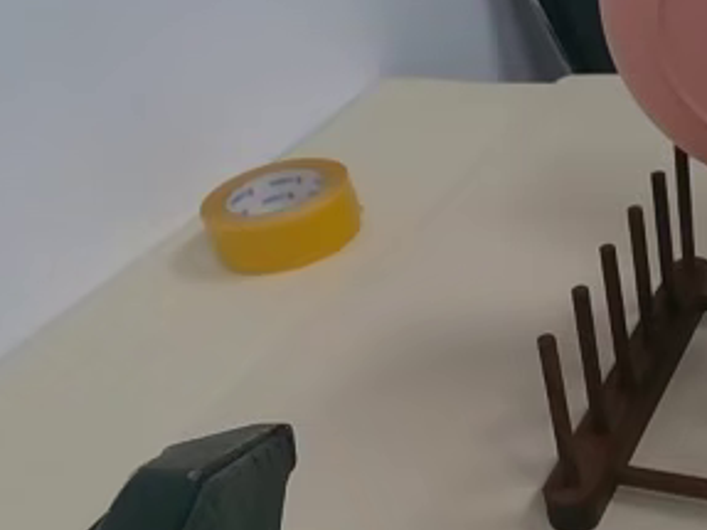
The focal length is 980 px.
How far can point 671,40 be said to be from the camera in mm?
376

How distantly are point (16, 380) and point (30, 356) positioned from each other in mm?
25

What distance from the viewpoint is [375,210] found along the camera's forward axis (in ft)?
2.283

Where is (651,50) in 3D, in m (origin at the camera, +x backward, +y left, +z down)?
(-0.383, -0.118, -0.085)

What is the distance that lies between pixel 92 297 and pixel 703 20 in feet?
1.499

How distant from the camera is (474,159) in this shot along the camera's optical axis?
28.74 inches

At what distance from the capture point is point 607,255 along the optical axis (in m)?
0.399

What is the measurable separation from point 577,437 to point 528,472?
3.0 cm

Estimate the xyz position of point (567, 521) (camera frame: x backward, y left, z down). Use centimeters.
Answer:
(-38.2, -8.7, 10.4)

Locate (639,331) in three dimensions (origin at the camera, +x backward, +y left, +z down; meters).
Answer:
(-0.462, -0.139, 0.032)

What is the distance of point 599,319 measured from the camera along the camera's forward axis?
20.13 inches

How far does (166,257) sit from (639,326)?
367 mm

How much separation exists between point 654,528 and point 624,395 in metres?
0.071

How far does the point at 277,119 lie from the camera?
82.1 cm

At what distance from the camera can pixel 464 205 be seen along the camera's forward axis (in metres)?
0.670

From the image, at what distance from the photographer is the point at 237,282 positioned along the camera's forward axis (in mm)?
654

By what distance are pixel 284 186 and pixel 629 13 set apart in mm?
347

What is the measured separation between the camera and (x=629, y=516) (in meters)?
0.384
